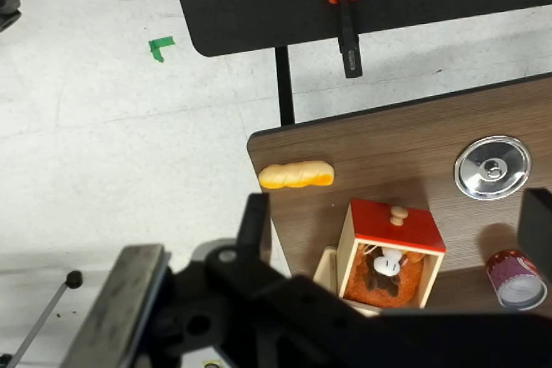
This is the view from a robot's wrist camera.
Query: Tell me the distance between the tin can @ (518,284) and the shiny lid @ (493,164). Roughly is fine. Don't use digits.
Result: One hundred sixty-seven millimetres.
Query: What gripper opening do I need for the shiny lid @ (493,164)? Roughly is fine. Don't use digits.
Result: Ninety-five millimetres.
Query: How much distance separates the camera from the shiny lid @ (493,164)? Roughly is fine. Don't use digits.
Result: Six hundred four millimetres.
